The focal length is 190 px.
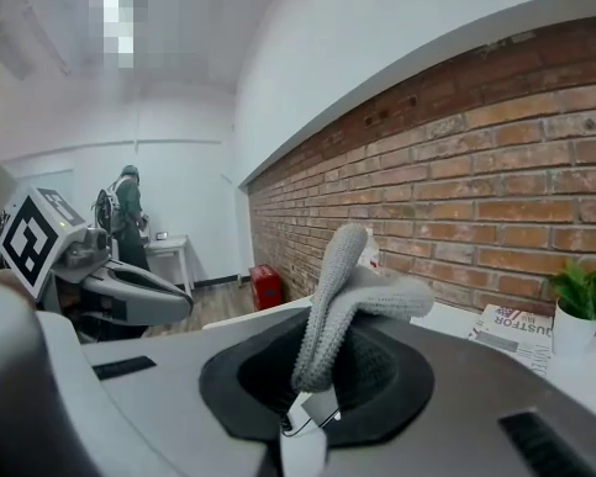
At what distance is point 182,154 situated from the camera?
7.681ft

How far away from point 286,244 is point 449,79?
1.372 metres

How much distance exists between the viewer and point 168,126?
2188 mm

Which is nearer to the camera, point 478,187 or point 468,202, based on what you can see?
point 478,187

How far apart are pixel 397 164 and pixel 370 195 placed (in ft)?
0.527

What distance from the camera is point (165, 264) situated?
7.818ft

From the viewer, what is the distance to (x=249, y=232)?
2774 mm

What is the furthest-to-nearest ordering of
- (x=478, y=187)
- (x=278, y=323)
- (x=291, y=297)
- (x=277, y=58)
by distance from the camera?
(x=291, y=297), (x=277, y=58), (x=478, y=187), (x=278, y=323)

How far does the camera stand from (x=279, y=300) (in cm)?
157.3

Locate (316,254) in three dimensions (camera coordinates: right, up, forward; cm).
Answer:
(10.6, -9.4, 108.1)

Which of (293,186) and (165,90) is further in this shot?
(165,90)

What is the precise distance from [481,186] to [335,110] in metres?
0.571

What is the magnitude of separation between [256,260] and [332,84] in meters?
2.392

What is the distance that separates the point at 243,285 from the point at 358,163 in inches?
96.82

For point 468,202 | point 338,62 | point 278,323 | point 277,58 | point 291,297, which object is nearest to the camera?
point 278,323

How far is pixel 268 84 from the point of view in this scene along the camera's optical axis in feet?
3.721

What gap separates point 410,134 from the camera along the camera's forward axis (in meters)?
0.459

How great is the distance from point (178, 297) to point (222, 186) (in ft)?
9.040

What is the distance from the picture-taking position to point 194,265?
2619 millimetres

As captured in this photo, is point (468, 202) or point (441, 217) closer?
point (468, 202)

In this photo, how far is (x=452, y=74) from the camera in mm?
286

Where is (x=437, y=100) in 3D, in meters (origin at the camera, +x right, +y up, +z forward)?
(0.384, 0.384, 0.351)

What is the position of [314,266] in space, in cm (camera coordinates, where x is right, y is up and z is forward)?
(9.6, -17.4, 113.4)
